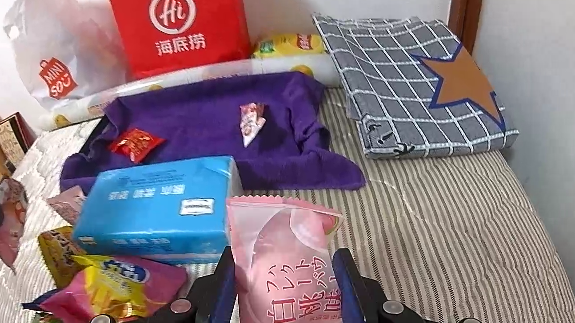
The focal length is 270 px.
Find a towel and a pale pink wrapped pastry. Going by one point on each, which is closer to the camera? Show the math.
Towel: pixel (201, 123), depth ≈ 37.6 cm
Pale pink wrapped pastry: pixel (288, 283), depth ≈ 9.2 cm
Compare the depths: 9.2 < 37.6
Closer: pale pink wrapped pastry
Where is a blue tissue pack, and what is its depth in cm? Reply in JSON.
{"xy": [161, 207], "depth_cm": 20.5}
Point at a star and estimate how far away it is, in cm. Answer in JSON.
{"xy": [461, 80], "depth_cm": 34.7}
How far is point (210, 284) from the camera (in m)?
0.089
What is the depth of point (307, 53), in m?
0.453
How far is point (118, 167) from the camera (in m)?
0.327
